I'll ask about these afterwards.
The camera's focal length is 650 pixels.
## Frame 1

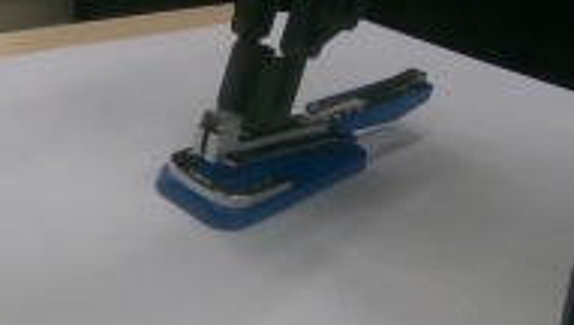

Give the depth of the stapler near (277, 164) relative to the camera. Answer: 0.350 metres.
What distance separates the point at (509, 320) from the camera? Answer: Roughly 0.303 metres.
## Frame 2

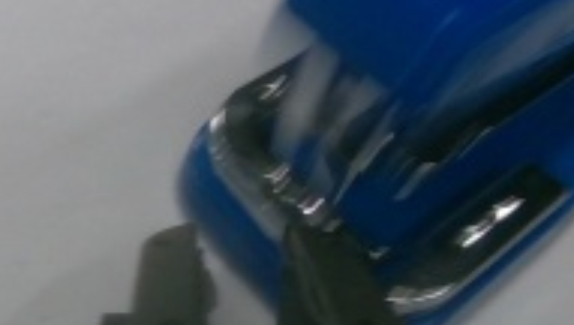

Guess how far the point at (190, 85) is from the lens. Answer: It's 0.148 metres away.
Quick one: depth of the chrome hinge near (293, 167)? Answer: I'd estimate 0.113 metres.
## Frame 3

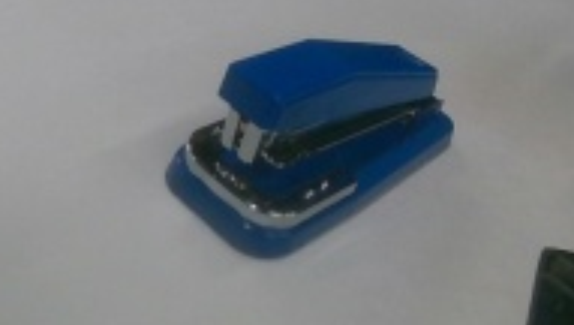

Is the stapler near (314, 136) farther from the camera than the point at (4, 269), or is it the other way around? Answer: It's the stapler near (314, 136).
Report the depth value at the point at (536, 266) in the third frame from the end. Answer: Approximately 0.352 metres.
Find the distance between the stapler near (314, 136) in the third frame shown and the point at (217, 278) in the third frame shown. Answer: Looks like 0.065 metres.
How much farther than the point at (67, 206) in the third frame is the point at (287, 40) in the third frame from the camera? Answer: Just about 0.135 metres.
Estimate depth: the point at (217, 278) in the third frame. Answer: That's 0.213 metres.
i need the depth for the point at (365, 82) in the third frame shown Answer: Looks like 0.243 metres.
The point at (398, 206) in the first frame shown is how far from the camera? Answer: It's roughly 0.377 metres from the lens.
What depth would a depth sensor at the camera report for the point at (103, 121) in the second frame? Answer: The depth is 0.137 metres.
